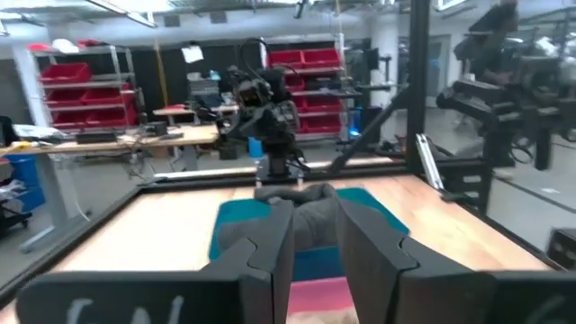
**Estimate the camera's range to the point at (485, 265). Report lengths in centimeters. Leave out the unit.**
41.5

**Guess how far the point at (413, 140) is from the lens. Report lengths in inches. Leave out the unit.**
30.6

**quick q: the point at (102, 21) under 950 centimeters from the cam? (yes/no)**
yes

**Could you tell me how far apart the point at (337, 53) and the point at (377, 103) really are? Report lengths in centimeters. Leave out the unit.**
94.6

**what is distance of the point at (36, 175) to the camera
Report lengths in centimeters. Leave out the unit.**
300.1

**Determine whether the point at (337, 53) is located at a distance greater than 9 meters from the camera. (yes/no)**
no

